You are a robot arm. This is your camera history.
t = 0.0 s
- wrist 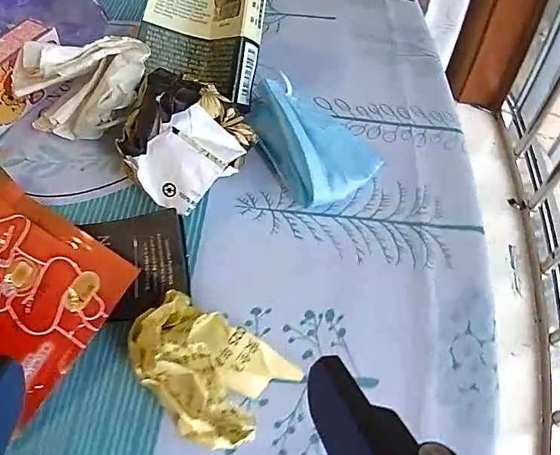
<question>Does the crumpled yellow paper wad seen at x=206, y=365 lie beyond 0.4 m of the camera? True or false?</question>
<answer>False</answer>
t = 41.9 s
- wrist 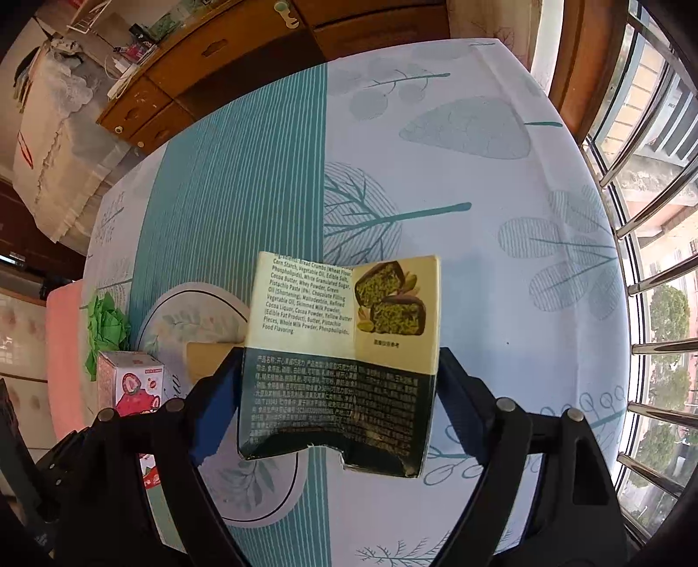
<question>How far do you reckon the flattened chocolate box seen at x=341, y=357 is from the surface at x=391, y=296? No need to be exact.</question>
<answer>About 0.03 m</answer>
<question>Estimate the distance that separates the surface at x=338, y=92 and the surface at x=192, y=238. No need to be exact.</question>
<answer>About 0.17 m</answer>
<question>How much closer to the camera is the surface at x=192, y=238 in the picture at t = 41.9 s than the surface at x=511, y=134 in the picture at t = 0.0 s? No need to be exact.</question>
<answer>0.61 m</answer>
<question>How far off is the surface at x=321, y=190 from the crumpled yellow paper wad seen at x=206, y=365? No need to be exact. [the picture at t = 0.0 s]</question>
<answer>About 0.12 m</answer>
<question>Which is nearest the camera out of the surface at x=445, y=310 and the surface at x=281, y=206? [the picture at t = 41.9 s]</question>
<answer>The surface at x=445, y=310</answer>
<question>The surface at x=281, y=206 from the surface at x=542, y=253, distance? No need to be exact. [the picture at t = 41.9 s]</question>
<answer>About 0.16 m</answer>
